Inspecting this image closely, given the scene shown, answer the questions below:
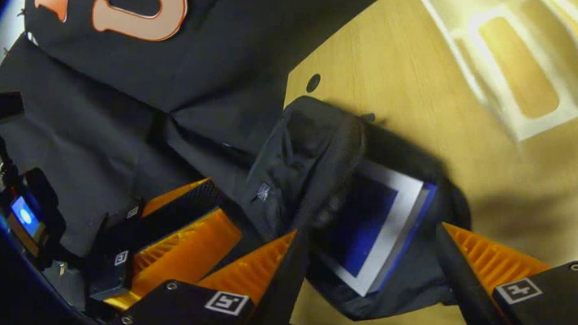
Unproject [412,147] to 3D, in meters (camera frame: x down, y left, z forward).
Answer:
(-0.019, -0.151, 0.293)

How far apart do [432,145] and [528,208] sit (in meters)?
0.159

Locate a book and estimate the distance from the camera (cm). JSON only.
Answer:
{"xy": [374, 223], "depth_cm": 30.0}

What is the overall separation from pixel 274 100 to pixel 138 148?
55.1cm

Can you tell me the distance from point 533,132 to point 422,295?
24.4cm

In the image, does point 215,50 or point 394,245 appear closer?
point 394,245

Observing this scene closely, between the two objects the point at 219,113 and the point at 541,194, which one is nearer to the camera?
the point at 541,194

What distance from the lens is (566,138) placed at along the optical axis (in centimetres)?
14.9

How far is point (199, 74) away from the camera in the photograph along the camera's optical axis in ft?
2.555

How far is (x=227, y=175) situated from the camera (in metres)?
0.930

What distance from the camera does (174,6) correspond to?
47.6 centimetres

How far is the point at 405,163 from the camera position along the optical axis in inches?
11.42

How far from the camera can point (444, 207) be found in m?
0.236

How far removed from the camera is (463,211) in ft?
0.798

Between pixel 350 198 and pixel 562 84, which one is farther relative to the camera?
pixel 350 198

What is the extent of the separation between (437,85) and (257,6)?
45.7 centimetres

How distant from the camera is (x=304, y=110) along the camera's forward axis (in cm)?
44.9

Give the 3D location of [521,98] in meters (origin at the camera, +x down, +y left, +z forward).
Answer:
(-0.072, -0.249, 0.190)

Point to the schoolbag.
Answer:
(317, 159)
